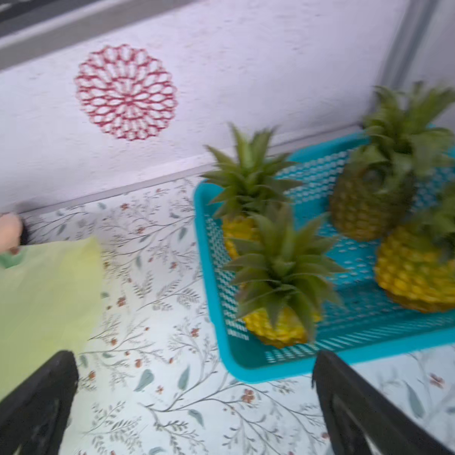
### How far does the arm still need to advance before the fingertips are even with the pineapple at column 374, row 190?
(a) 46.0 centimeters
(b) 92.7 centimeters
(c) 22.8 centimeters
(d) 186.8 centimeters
c

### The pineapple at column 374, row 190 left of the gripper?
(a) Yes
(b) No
b

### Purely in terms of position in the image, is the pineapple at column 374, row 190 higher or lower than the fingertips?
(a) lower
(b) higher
b

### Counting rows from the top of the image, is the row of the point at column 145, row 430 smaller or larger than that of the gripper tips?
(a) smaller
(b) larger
b

